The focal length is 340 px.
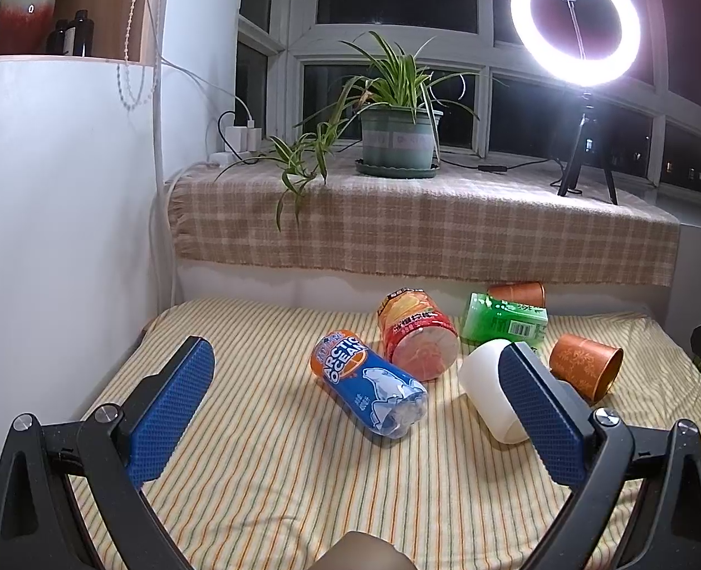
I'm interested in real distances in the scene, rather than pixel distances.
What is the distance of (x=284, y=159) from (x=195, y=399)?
0.404 metres

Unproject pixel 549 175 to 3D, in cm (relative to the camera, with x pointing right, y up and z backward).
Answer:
(50.4, 26.1, -72.5)

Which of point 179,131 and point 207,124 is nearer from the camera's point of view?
point 179,131

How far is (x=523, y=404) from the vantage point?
0.090m

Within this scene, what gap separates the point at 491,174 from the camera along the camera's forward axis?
645 mm

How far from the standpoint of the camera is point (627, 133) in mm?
1001

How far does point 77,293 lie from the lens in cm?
34.1

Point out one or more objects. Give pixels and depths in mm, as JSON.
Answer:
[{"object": "red-orange can", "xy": [416, 333], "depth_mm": 361}, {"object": "green bottle", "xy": [505, 319], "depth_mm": 425}, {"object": "blue-orange bottle", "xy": [369, 383], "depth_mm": 310}]

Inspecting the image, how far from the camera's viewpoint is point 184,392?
89 mm

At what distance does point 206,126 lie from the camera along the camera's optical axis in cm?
59.7

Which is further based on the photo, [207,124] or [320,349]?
[207,124]

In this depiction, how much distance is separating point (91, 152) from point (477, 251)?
1.847 feet

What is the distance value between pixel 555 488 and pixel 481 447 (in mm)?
93

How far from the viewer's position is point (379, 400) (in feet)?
0.966

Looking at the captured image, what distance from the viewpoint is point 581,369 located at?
33.2 cm

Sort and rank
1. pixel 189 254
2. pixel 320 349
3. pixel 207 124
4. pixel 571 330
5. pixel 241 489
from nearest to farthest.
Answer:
pixel 241 489
pixel 320 349
pixel 571 330
pixel 189 254
pixel 207 124

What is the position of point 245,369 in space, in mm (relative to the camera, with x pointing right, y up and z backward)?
(-129, -106, -402)

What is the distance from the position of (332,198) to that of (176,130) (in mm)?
318
